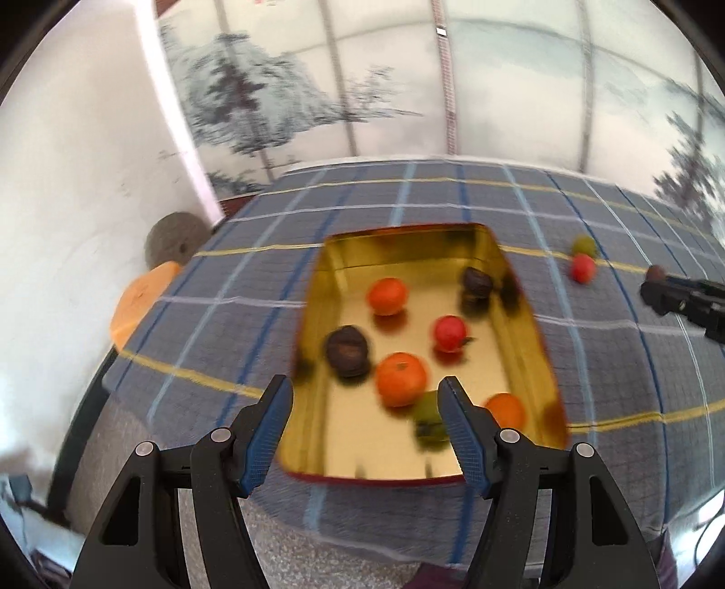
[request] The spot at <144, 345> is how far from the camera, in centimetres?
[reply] Approx. 30.1 centimetres
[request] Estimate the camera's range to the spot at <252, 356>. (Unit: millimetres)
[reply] Approx. 262 millimetres
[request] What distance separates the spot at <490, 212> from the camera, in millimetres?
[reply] Approx. 377 millimetres
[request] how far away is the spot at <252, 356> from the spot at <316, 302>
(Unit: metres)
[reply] Approx. 0.088 metres
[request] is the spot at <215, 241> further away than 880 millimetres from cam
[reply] No
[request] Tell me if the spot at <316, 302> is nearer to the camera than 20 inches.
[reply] Yes
